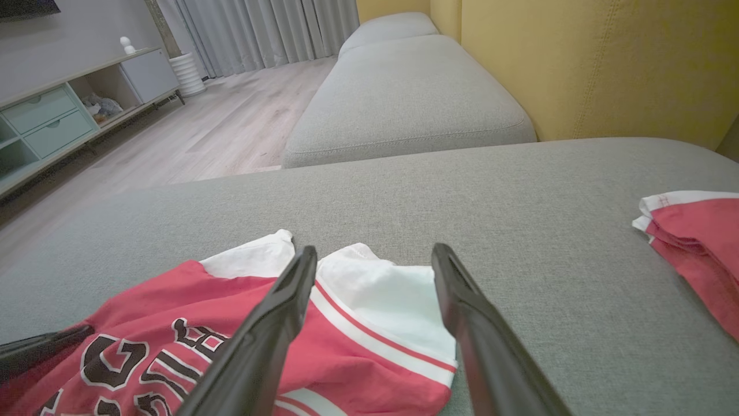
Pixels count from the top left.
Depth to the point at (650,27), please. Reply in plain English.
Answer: Measured from the camera, the point at (650,27) is 37.6 centimeters away.
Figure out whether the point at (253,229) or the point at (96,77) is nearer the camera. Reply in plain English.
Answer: For the point at (96,77) versus the point at (253,229), closer to the camera is the point at (253,229).
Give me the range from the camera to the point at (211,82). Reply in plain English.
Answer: Measured from the camera, the point at (211,82) is 332.2 centimeters away.
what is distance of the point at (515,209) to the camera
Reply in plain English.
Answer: The point at (515,209) sits 29.7 centimeters from the camera.
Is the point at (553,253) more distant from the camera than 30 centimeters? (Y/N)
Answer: N
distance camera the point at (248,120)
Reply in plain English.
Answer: By my estimate, the point at (248,120) is 195.7 centimeters from the camera.
